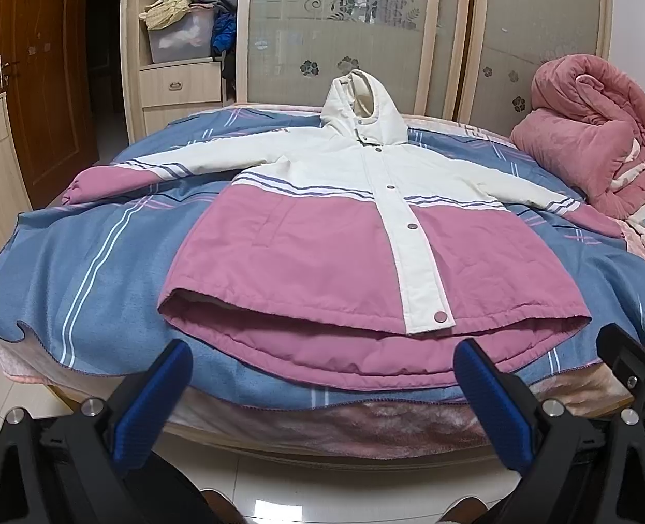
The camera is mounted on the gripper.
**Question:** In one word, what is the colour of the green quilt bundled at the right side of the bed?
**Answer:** Pink

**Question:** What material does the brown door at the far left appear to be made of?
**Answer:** Brown wood

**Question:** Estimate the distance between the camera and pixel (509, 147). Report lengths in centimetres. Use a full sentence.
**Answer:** Seen from the camera, pixel (509, 147) lies at a depth of 100.0 centimeters.

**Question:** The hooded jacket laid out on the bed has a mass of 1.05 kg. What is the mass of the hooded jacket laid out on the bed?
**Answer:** The hooded jacket has a mass of 1.05 kg.

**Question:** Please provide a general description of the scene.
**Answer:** A hooded jacket in white and pink is spread out on a bed covered with a blue striped blanket, with a bundled pink quilt at the right. Behind the bed are a wardrobe with decorated sliding doors, a set of drawers with items stored above it, and a brown door. Black gripper parts with blue pads are visible in the foreground.

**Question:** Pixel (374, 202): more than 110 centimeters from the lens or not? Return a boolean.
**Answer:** false

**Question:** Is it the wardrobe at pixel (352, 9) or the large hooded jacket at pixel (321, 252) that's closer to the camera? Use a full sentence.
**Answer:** Weighing the wardrobe at pixel (352, 9) against the large hooded jacket at pixel (321, 252) for camera distance, the nearer is the large hooded jacket.

